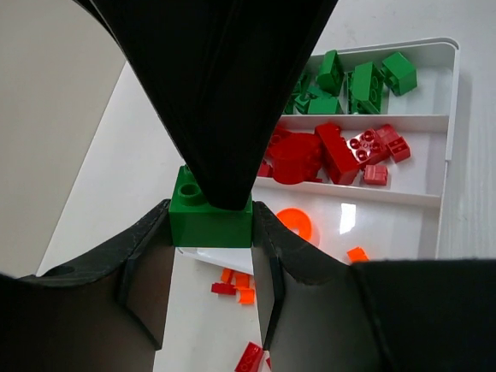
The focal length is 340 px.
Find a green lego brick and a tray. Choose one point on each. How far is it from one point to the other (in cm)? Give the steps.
Green lego brick: pixel (398, 70), depth ≈ 34.6 cm
Tray: pixel (396, 220), depth ≈ 32.2 cm
Difference in the image plane ≈ 15.3 cm
Depth difference = 34.6 - 32.2 = 2.4 cm
Total distance = √(difference in the image plane² + depth difference²) = √(15.3² + 2.4²) = 15.5 cm
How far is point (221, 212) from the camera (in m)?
0.124
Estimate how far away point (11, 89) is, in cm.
52.0
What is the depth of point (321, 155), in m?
0.360
